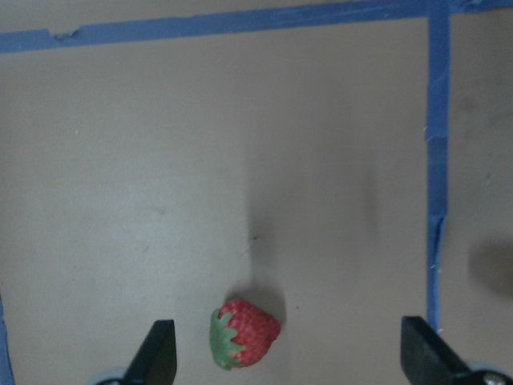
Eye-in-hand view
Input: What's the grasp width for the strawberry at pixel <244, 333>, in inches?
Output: 1.3
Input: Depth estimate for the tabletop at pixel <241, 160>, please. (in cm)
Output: 19.0
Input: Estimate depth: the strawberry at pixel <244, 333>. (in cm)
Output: 17.9
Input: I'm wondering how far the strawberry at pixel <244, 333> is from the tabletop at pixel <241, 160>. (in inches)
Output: 3.4
